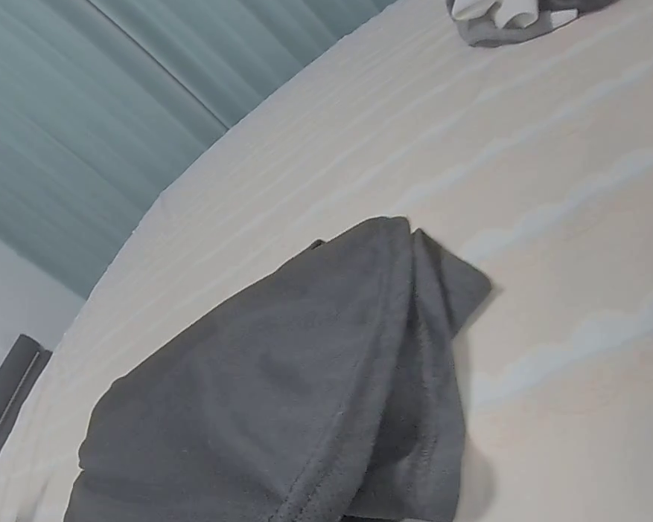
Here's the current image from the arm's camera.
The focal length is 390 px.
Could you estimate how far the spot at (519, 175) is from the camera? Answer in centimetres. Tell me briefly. Along the camera's viewing axis, the spot at (519, 175) is 21.1 cm out.
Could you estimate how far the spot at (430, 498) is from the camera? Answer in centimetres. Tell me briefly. Along the camera's viewing axis, the spot at (430, 498) is 10.8 cm out.
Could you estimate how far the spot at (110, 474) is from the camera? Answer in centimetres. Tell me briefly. Along the camera's viewing axis, the spot at (110, 474) is 20.9 cm out.
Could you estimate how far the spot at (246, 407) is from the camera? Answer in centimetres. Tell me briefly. Along the camera's viewing axis, the spot at (246, 407) is 17.7 cm out.
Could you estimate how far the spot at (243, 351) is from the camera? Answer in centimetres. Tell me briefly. Along the camera's viewing axis, the spot at (243, 351) is 20.7 cm out.
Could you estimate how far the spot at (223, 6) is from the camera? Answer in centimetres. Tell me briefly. Along the camera's viewing axis, the spot at (223, 6) is 138.9 cm out.
